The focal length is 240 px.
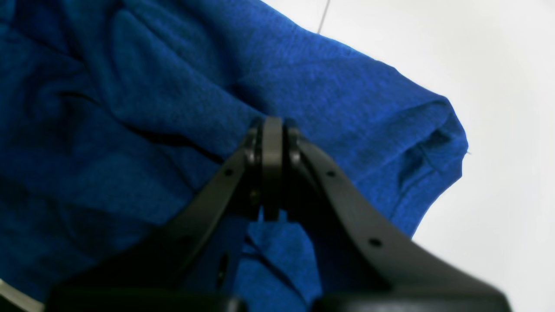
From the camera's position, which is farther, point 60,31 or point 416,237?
point 416,237

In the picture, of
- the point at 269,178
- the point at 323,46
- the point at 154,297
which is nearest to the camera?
the point at 154,297

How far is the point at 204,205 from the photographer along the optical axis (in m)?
0.068

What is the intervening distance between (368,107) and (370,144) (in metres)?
0.022

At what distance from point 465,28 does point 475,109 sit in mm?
56

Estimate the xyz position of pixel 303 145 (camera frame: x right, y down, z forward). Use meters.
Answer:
(0.010, -0.004, 0.094)

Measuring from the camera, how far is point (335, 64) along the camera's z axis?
0.451 feet

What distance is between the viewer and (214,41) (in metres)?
0.129

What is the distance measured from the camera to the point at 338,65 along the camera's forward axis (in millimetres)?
138

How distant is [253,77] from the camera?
131mm

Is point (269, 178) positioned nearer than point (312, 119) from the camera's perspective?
Yes

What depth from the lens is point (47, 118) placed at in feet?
0.399

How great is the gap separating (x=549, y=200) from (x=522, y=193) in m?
0.027

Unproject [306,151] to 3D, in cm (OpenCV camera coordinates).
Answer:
(1.1, -0.2, 9.1)

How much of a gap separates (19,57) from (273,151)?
140 mm

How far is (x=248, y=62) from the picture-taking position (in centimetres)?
13.0

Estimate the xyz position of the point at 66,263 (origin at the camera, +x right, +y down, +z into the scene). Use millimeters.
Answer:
(-115, 59, 128)

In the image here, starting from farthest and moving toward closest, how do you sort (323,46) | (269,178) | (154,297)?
(323,46)
(269,178)
(154,297)

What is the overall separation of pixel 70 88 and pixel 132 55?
3.7 centimetres

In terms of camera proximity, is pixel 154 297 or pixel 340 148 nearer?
pixel 154 297

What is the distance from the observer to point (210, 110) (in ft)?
0.408

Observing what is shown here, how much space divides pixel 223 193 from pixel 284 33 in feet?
0.331

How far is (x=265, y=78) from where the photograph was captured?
0.431 feet
